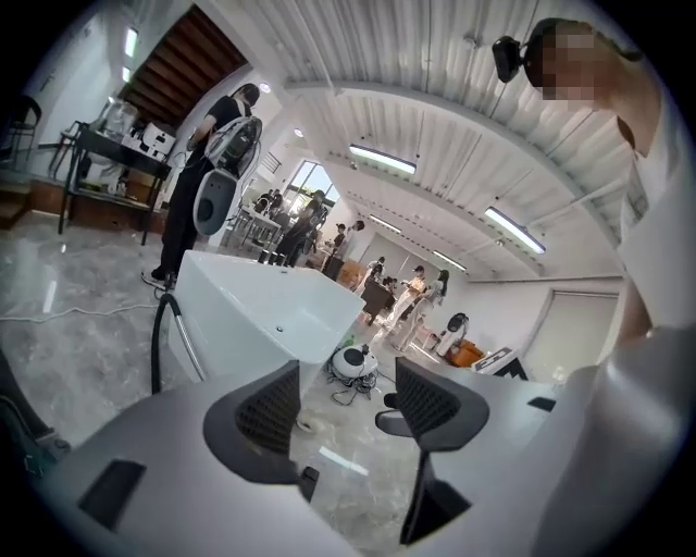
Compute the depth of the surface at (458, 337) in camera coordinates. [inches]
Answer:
129.5 inches.
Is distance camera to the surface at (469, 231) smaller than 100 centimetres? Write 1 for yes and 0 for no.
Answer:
0
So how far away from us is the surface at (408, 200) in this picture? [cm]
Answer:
354.4 centimetres.
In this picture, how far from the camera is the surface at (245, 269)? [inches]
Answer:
33.1 inches.
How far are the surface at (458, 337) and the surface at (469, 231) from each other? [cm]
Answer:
243.7 centimetres.
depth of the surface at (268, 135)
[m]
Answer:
1.937 metres.
